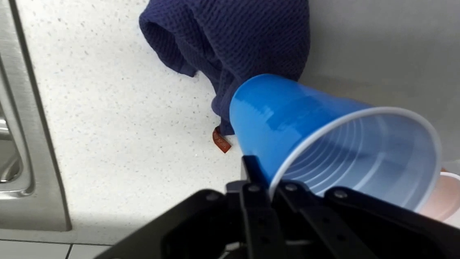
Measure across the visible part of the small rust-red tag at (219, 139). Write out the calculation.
Physical size ~ 3.3 cm
Opposite edges: (213, 130), (227, 151)
Size in pixels = sqrt((227 - 213)**2 + (151 - 130)**2) = 25 px
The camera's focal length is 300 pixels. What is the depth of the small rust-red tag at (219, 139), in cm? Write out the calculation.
Depth = focal length * physical size / size in pixels = 300 * 3.3 / 25 = 39.6 cm
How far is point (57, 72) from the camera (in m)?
0.322
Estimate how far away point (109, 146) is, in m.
0.384
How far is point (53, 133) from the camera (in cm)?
37.1
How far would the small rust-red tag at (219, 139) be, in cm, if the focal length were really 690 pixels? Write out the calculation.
Depth = focal length * physical size / size in pixels = 690 * 3.3 / 25 = 91.1 cm
